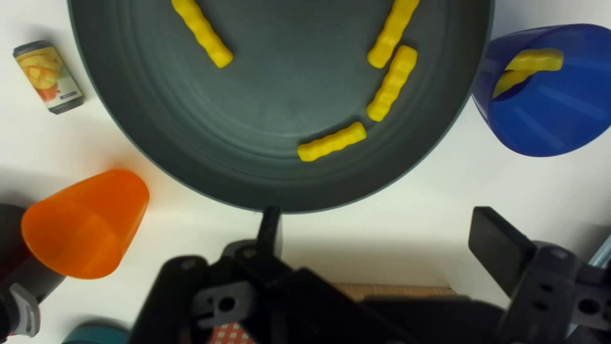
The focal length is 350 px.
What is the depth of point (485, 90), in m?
0.216
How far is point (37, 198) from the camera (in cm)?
34.5
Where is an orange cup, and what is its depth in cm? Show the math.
Location: (79, 225)
Edges: (71, 186), (113, 270)
Size in the image = sqrt((113 - 71)^2 + (270 - 186)^2) = 94 px
Real size: about 7.4 cm
Distance = focal length * real size / size in the image = 350 * 7.4 / 94 = 27.6 cm
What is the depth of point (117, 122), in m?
0.240
